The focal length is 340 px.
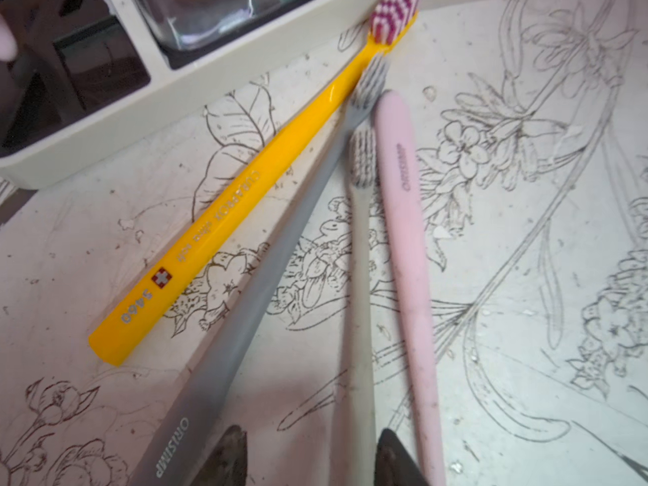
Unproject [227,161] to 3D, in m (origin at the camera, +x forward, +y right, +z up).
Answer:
(0.138, -0.039, 0.031)

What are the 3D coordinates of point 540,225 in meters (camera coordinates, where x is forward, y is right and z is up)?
(0.139, 0.086, 0.006)

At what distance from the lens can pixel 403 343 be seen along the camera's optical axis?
0.13m

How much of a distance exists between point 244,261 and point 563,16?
177 millimetres

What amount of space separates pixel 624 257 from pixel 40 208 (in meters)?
0.23

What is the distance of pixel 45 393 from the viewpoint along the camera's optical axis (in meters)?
0.12

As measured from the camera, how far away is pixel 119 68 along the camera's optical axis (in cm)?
12.9

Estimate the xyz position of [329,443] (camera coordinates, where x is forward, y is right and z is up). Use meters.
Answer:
(0.117, 0.002, -0.066)

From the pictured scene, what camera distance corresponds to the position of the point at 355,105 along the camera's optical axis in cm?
14.0

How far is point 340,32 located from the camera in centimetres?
15.2

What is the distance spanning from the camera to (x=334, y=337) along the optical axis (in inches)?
4.92

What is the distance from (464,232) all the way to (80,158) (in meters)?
0.15

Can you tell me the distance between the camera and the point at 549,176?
0.472 ft

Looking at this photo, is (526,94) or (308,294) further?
(526,94)

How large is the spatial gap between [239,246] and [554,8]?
17.5cm

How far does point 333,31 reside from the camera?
0.15 m

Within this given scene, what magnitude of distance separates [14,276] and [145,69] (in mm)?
88

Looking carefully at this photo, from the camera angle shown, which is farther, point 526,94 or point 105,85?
point 526,94

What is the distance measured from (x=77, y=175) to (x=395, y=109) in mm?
130

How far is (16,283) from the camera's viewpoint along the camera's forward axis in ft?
0.40

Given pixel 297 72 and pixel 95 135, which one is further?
pixel 297 72
